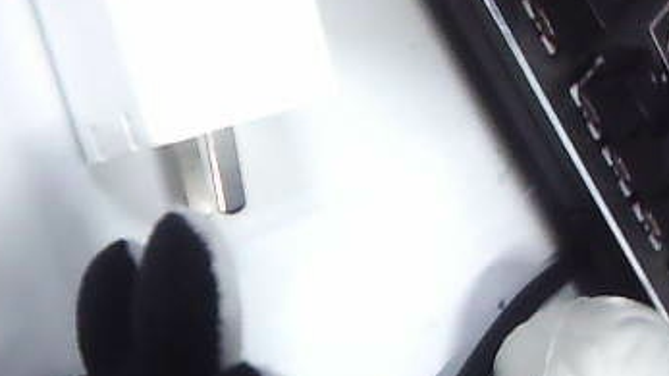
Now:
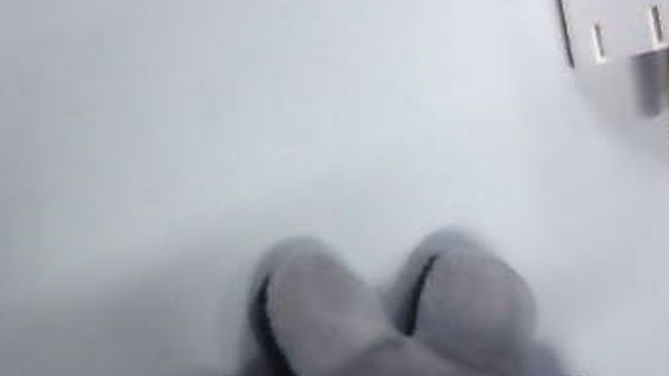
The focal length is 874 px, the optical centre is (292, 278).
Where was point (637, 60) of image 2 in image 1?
[156, 154]
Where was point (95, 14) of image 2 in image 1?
out of view
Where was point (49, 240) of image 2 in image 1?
out of view
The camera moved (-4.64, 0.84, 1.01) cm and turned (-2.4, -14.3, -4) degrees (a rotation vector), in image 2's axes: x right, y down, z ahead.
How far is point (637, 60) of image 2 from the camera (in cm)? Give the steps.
In image 1: (156, 154)
Lens distortion: small
With the camera's turn undone = (156, 154) rotated by (2.4, 14.3, 4) degrees = (385, 116)
Shift in x = 385 - 637 = -252 px
Pixels from centre = 385 - 292 = 93 px
Depth = (focal length * move right - pixels from centre * move ahead) / shift = (874 * (-4.64) - 93 * 1.01) / (-252) = (-4055.36 - 93.93) / (-252) = -4149.29 / (-252) = 16.5 cm
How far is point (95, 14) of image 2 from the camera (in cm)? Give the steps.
In image 1: out of view, so can't triangulate
Depth by eye ≈ 12.5 cm
